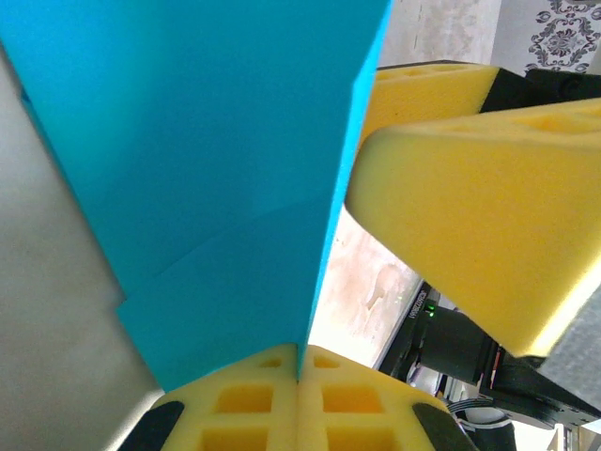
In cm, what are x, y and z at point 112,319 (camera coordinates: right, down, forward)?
(-3.7, 1.9, 7.5)

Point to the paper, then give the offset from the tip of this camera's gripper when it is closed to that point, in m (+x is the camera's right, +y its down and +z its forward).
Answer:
(216,178), offset (-0.013, -0.042, -0.037)

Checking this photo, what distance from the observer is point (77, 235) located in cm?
6.5

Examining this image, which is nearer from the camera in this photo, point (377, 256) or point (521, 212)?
point (521, 212)

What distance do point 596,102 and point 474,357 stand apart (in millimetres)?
316

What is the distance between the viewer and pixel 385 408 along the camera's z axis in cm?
6.4

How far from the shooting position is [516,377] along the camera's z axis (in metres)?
0.297

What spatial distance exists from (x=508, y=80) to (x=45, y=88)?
0.117 m

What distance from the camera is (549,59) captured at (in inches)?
18.26

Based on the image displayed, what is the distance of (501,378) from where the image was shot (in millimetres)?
303

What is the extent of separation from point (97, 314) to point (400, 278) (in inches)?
9.93

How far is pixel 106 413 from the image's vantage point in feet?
0.260

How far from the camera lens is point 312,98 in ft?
0.167

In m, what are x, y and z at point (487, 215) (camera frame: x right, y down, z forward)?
(0.027, -0.002, 0.051)

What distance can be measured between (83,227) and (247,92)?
40 mm

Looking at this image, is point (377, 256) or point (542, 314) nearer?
point (542, 314)

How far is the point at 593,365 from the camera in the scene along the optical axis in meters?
0.060
